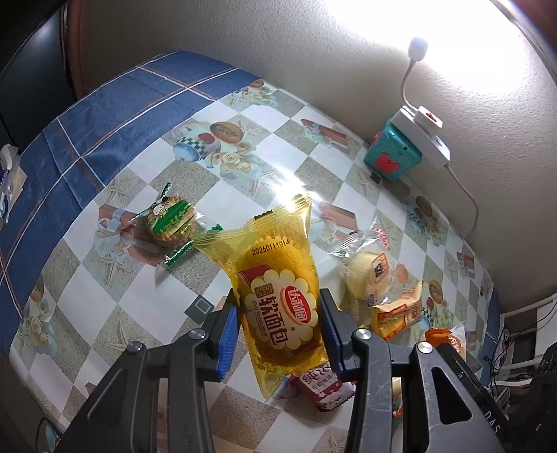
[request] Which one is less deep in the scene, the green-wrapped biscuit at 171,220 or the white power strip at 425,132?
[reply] green-wrapped biscuit
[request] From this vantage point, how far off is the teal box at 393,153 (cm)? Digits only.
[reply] 30.0
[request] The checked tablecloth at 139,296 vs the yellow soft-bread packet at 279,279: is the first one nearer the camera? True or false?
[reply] False
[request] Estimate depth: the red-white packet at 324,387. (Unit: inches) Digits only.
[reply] 6.6
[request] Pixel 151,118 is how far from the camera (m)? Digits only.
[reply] 0.254
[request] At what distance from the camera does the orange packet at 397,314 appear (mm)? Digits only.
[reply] 213
